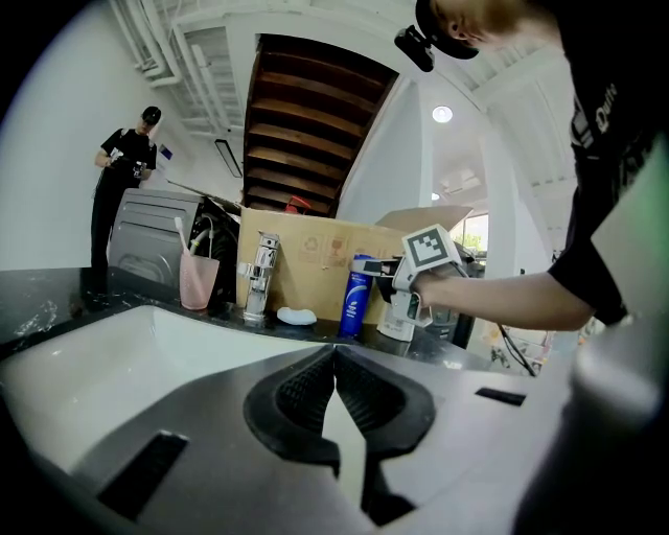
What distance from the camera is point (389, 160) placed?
1.13 meters

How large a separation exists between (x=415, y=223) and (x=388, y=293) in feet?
1.56

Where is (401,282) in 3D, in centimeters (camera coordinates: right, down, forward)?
(10.7, 2.5, 24.0)

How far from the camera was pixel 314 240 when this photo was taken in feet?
1.21

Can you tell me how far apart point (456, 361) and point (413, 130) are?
4.408 ft

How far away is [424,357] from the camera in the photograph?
10.48 inches

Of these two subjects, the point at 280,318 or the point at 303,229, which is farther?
the point at 303,229

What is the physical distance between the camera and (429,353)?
0.937ft

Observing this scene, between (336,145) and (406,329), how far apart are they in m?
1.95

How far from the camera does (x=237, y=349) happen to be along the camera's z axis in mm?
205

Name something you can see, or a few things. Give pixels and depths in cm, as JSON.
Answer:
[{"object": "bottle", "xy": [358, 295], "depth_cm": 34.6}]

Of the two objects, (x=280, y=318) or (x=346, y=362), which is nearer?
(x=346, y=362)

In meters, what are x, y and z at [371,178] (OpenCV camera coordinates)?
(0.368, -0.893, 1.440)

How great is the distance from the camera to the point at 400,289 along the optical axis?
25.2 cm

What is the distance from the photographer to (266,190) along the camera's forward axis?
6.738 feet

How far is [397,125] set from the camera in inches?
41.54

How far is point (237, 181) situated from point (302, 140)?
2631 millimetres

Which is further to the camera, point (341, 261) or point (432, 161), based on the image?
point (432, 161)
